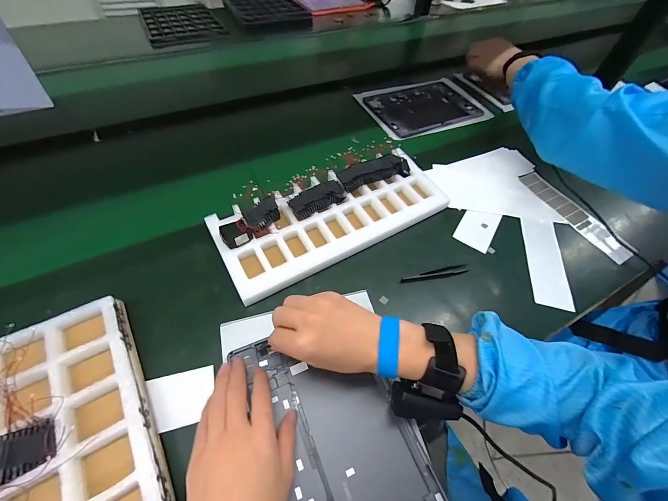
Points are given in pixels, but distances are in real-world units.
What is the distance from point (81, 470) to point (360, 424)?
0.273m

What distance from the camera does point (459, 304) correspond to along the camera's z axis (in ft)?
1.400

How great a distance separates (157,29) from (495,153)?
1.000 m

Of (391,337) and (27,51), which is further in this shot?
(27,51)

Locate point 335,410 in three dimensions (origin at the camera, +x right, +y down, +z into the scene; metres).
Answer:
(0.002, 0.182, 0.340)

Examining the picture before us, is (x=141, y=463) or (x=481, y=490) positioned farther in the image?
(x=481, y=490)

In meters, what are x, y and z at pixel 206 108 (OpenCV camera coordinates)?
(-0.297, -0.333, 0.699)

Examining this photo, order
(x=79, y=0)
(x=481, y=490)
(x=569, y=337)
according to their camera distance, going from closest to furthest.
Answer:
(x=481, y=490), (x=569, y=337), (x=79, y=0)

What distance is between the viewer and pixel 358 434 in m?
0.328

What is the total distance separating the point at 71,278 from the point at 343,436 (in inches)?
15.31

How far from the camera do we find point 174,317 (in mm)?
387

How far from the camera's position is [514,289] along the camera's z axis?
44.7cm

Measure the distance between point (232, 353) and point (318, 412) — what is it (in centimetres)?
12.2

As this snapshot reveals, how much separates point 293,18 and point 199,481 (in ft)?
3.816

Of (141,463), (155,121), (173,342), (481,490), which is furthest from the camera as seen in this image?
(155,121)

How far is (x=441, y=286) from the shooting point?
446mm

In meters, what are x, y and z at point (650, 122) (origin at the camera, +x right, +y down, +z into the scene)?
(0.395, -0.159, 0.372)

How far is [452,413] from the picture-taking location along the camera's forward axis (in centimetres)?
31.2

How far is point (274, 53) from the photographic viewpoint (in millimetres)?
1109

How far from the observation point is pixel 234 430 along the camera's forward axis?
0.917 ft

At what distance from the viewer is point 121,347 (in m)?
0.333

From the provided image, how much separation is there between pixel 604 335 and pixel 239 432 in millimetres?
652

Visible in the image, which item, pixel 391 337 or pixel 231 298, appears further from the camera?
pixel 231 298
